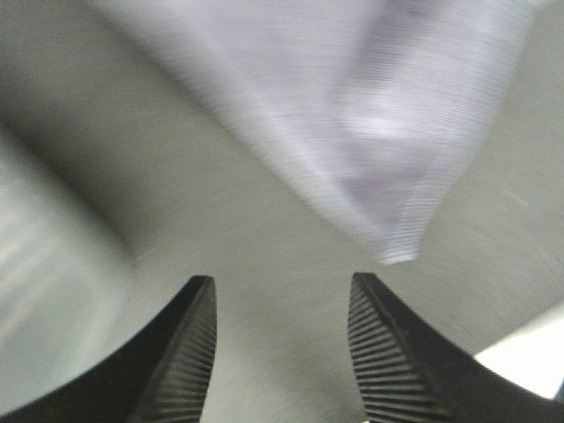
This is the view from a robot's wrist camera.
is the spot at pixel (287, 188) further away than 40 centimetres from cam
No.
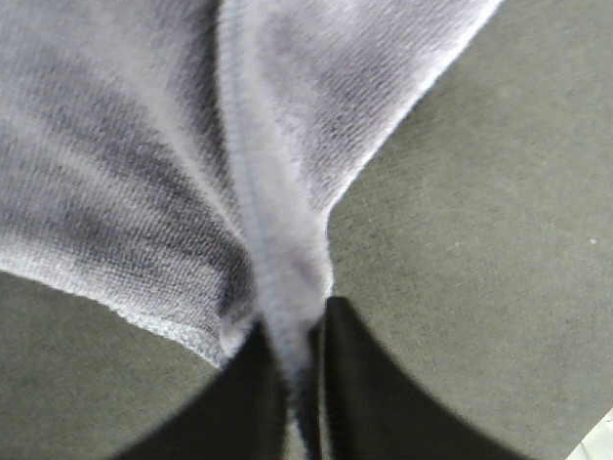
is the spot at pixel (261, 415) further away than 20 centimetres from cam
No.
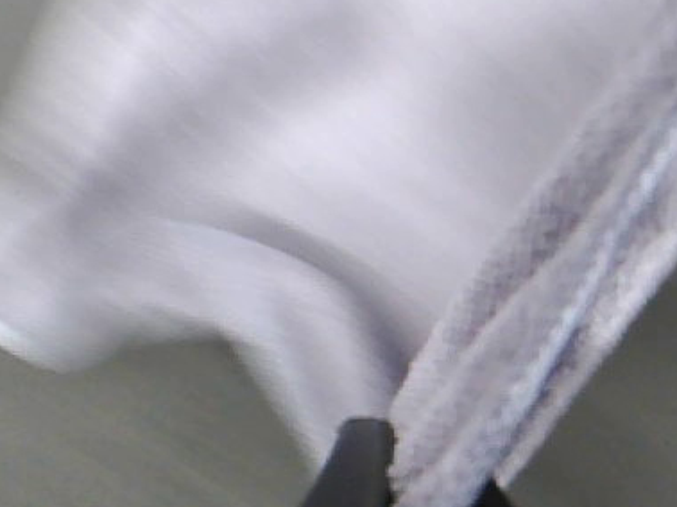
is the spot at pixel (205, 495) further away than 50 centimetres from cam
No.
